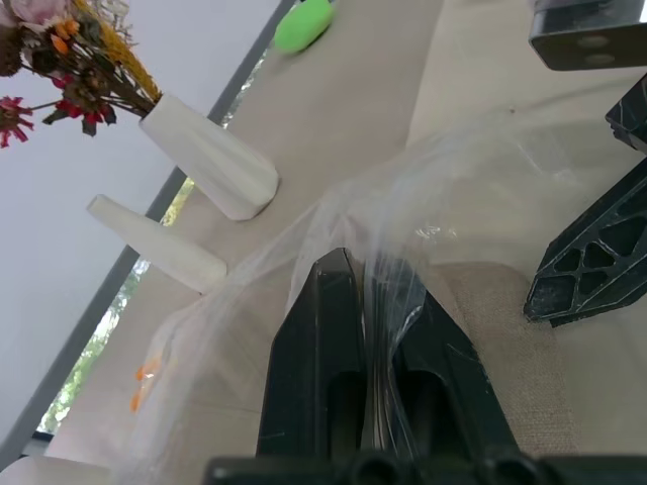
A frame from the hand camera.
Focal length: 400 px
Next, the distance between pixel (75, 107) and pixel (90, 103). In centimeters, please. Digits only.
1.2
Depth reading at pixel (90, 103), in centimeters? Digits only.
31.8
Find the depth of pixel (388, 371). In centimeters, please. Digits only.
6.8
